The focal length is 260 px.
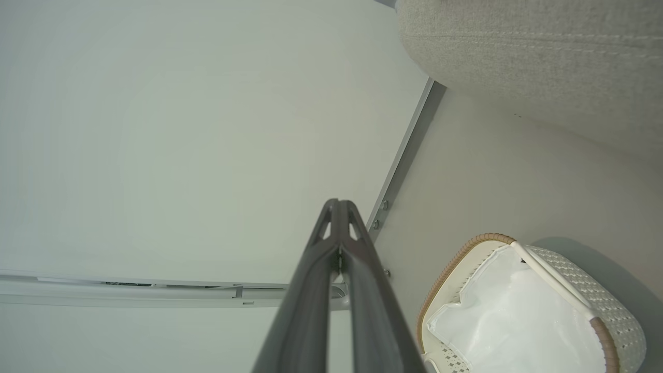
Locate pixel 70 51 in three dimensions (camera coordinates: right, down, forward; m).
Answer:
(-0.528, -0.273, 0.485)

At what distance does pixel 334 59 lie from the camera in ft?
1.970

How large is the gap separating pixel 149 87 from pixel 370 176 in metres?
0.604

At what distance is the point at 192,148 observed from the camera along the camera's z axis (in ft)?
2.120

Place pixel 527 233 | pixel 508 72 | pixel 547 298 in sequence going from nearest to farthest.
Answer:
pixel 508 72, pixel 547 298, pixel 527 233

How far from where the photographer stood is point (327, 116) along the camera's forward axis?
2.193ft

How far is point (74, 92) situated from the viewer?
1.718 feet

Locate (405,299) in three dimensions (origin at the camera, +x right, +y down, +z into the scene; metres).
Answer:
(0.219, 0.334, 0.748)

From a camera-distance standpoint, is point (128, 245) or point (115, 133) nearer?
point (115, 133)

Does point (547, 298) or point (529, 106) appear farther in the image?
point (547, 298)

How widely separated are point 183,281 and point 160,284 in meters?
0.078

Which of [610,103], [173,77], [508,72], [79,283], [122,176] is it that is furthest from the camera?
[79,283]

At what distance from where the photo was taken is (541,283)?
14.74 inches

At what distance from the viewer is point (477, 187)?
1.860ft

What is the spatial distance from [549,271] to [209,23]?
71.1 centimetres

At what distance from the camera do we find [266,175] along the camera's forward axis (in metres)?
0.726

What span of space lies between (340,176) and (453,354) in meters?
0.499

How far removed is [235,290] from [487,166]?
862 mm

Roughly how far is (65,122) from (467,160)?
931mm

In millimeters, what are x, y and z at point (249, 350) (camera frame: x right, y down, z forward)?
(-233, 473, 722)

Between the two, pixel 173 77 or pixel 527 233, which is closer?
pixel 527 233

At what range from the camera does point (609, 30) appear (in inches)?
4.70

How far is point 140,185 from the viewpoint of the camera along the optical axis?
663mm
